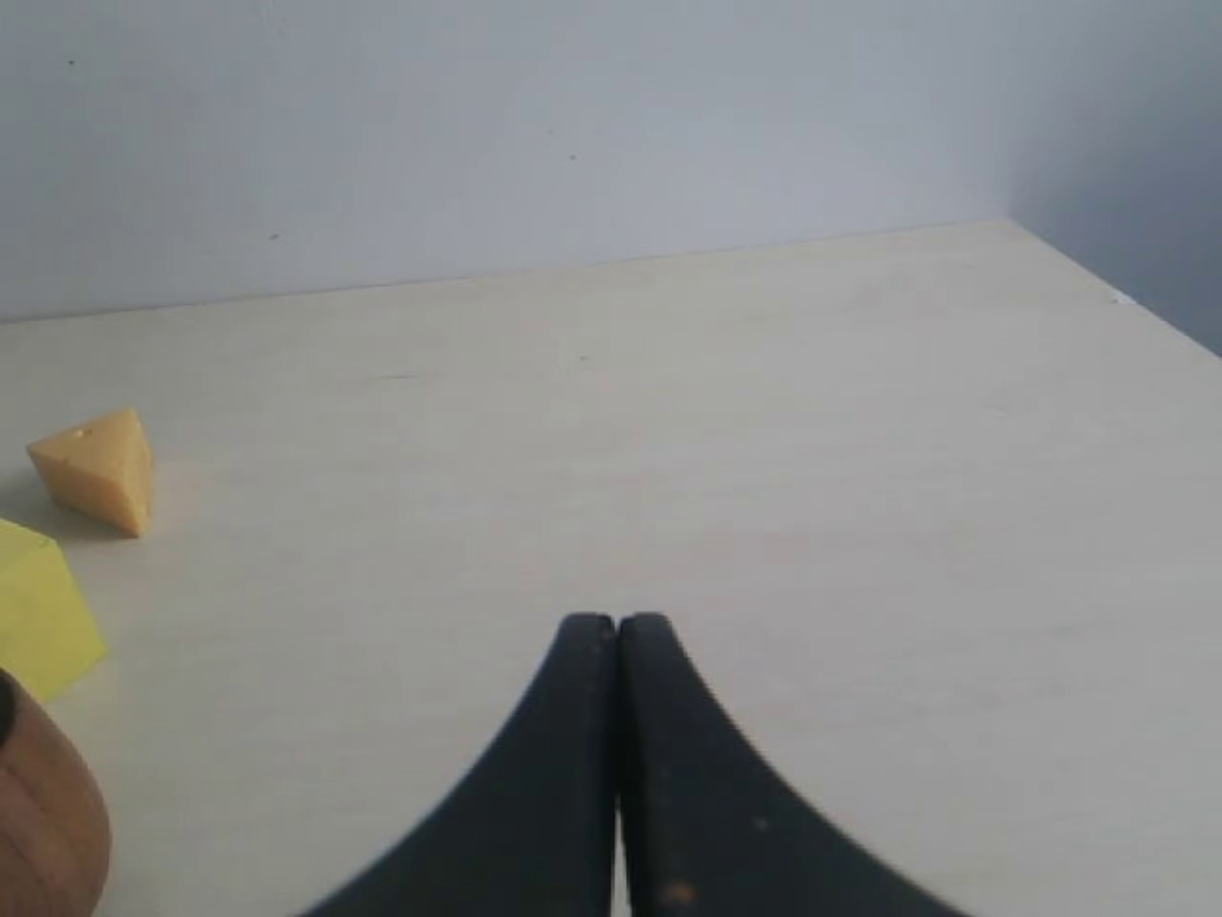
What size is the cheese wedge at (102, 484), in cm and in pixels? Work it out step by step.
Real span ≈ 5.5 cm
Opposite edges: (79, 424), (122, 536)
Span in the image = √((122 − 79)² + (536 − 424)²) = 120 px
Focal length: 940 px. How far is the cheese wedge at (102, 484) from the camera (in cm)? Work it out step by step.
Depth = focal length × real span / span in the image = 940 × 5.5 / 120 = 43.1 cm
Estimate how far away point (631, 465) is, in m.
0.461
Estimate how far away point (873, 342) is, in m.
0.555
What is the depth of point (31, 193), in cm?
62.1
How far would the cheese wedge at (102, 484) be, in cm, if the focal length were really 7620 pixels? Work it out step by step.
Depth = focal length × real span / span in the image = 7620 × 5.5 / 120 = 349.2 cm
